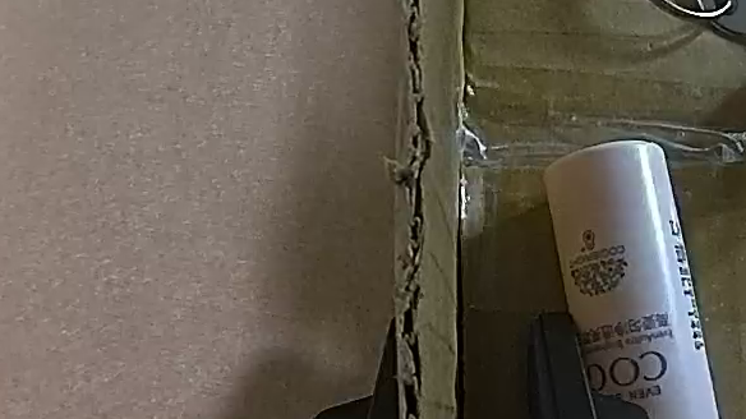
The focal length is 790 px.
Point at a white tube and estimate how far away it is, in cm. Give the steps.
Pixel: (622, 249)
Opposite edges: (576, 324), (697, 300)
Span in the image = sqrt((697 - 576)^2 + (324 - 300)^2) = 123 px
True span: about 1.8 cm
Distance from the camera = focal length * true span / span in the image = 790 * 1.8 / 123 = 11.6 cm
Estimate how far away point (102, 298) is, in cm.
13.4
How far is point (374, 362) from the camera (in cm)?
13.5
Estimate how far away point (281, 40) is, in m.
0.155
